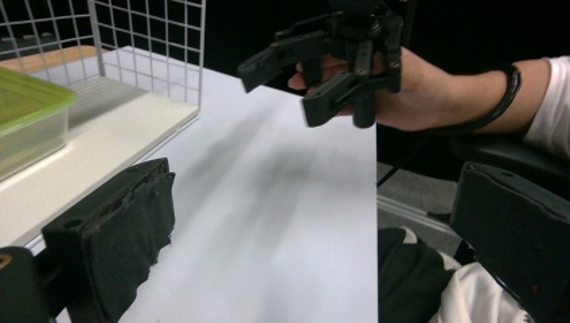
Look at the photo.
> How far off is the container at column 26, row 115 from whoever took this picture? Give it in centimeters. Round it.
22 centimeters
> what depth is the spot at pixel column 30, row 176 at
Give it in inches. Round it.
9 inches
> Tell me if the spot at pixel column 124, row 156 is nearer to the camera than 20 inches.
yes
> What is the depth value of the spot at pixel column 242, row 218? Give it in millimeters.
267 millimeters
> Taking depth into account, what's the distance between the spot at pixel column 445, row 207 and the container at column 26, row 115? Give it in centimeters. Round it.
141 centimeters
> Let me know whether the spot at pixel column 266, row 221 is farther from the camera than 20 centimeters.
yes
